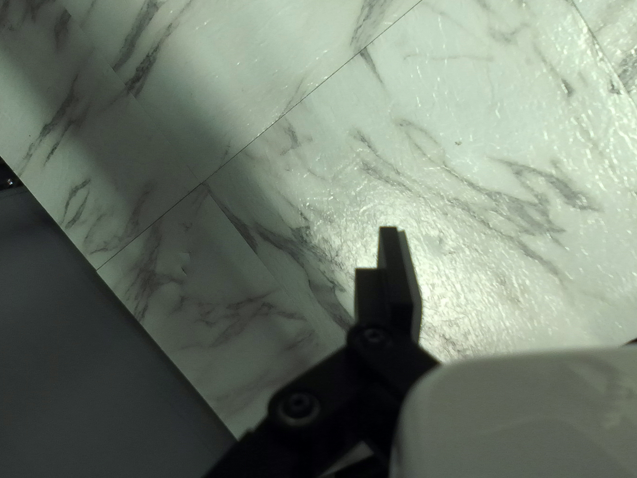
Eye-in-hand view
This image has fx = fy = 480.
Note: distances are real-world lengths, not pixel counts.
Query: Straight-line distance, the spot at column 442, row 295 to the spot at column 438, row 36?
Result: 20.1 centimetres
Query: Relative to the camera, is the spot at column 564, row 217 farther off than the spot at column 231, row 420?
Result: no
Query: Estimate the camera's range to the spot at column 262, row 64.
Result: 37.7 centimetres
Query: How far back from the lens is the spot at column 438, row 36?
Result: 33.8 centimetres
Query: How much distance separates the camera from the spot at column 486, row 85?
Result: 33.9 centimetres
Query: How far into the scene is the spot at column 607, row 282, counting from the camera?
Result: 35.9 centimetres
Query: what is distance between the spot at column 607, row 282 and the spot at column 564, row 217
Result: 6.3 centimetres
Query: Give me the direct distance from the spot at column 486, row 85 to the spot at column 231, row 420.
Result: 40.1 centimetres
